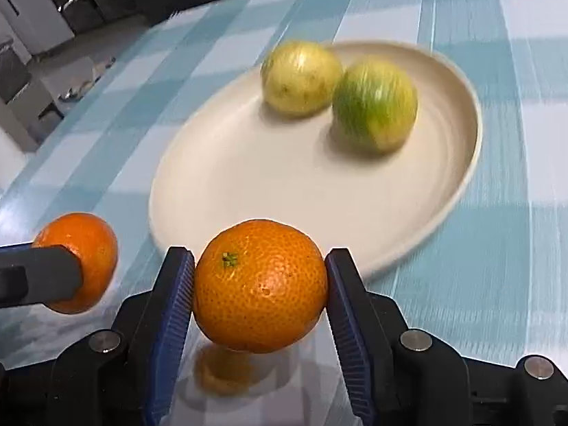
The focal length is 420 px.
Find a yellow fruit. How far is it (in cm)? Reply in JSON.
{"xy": [300, 73], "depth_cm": 25.7}
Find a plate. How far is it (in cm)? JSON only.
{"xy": [239, 162], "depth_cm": 28.0}
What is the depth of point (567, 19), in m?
0.248
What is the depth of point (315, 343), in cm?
17.2
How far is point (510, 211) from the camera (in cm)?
17.4
